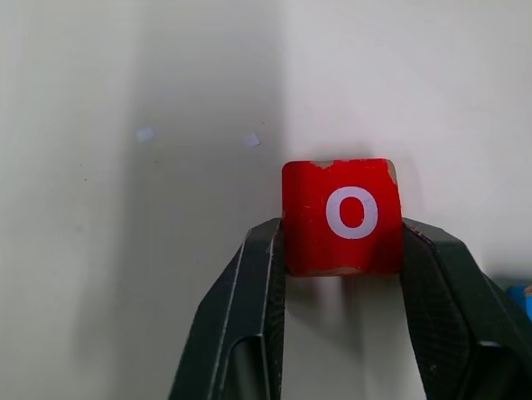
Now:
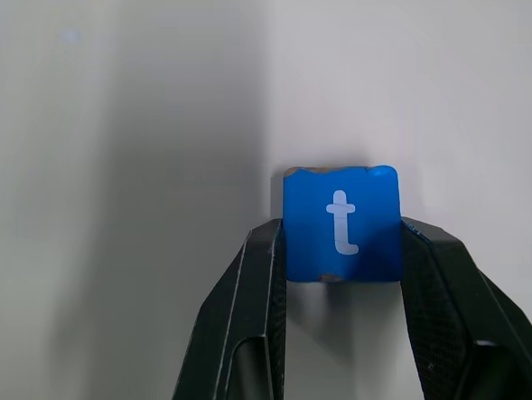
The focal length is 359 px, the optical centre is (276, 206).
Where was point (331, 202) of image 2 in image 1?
moved
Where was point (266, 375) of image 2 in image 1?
on the gripper
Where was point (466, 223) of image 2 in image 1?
out of view
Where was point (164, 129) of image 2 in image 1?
hidden
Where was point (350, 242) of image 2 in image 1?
moved
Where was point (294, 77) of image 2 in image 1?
[490, 144]
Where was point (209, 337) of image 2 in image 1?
on the gripper
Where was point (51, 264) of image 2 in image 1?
hidden
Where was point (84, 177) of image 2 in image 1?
hidden
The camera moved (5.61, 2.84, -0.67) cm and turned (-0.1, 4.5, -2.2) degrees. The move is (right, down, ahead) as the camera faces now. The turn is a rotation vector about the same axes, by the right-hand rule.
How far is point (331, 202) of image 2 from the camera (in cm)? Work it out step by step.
Same point in image 1: it moved, so can't triangulate
Estimated depth ~ 9.6 cm
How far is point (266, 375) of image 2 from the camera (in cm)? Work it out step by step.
Same point in image 1: it moves with the camera, so can't triangulate
Estimated depth ~ 6.4 cm
